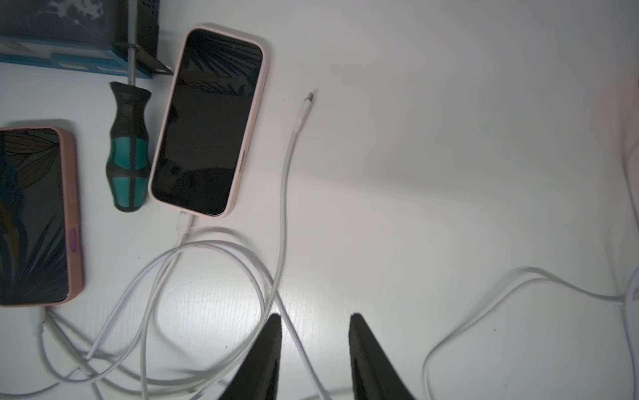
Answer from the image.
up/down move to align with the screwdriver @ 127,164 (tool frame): 28 mm up.
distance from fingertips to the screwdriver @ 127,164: 190 mm.
